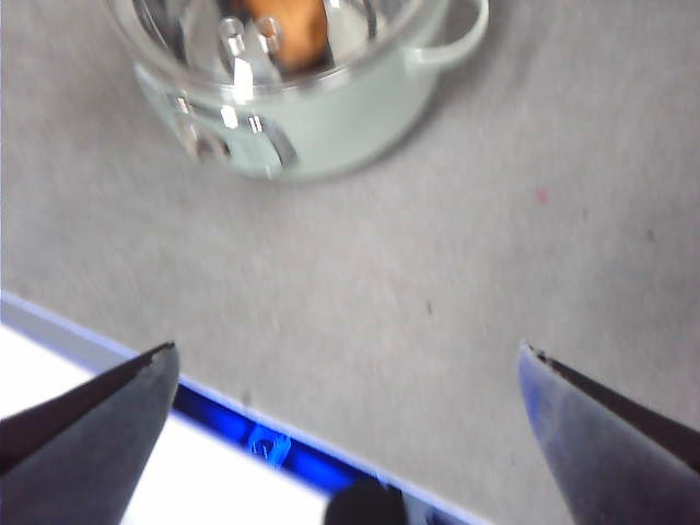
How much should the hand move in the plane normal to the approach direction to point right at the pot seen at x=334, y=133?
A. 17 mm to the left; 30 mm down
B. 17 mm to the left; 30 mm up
B.
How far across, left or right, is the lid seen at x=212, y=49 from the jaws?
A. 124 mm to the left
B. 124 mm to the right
A.
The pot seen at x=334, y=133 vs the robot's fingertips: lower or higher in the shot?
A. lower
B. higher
B.
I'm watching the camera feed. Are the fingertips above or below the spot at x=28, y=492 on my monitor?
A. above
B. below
A.
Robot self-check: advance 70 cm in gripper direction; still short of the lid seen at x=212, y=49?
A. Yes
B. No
B.
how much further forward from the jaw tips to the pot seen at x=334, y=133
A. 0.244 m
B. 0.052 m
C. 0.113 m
A.
